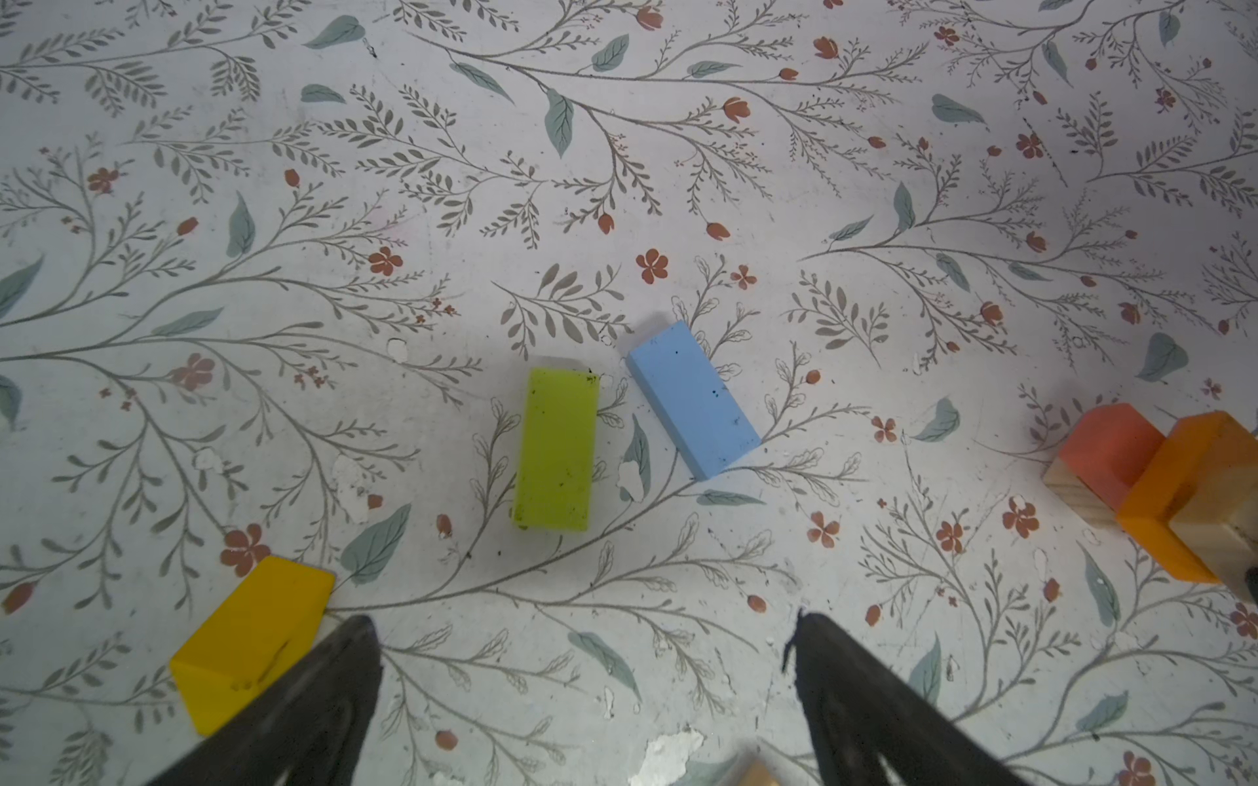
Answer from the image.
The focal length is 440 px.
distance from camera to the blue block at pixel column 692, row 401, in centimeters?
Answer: About 18.7cm.
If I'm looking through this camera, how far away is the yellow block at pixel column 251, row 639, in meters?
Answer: About 0.149m.
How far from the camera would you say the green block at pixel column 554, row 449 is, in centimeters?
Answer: About 17.8cm.
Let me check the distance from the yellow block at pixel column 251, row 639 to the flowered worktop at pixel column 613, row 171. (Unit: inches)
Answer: About 9.4in.
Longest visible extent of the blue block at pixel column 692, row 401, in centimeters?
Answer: About 6.0cm.
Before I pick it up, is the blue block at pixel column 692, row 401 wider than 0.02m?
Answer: Yes.
